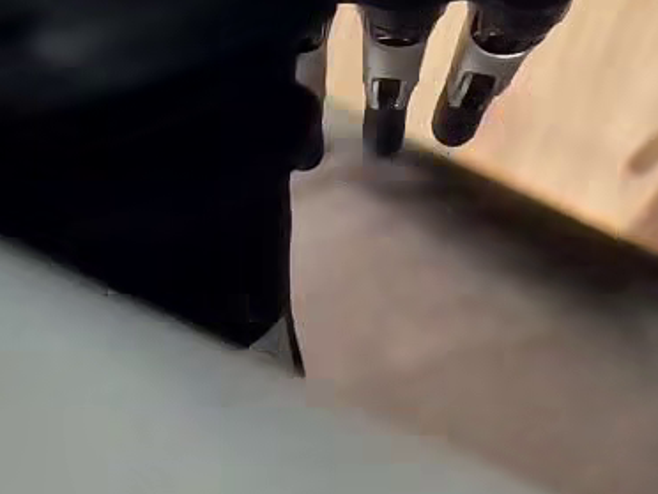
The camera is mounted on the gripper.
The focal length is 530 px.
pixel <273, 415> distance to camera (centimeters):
6
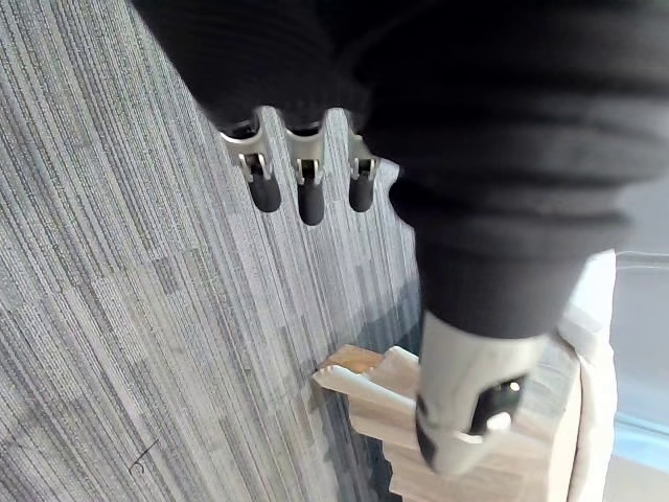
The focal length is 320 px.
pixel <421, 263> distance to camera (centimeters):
6
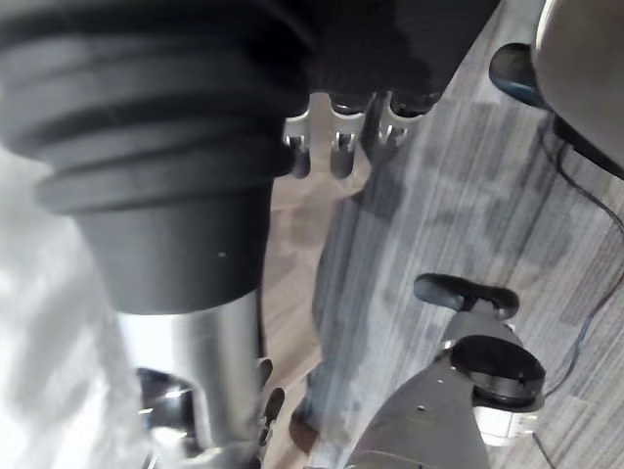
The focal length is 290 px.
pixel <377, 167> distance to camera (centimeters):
62
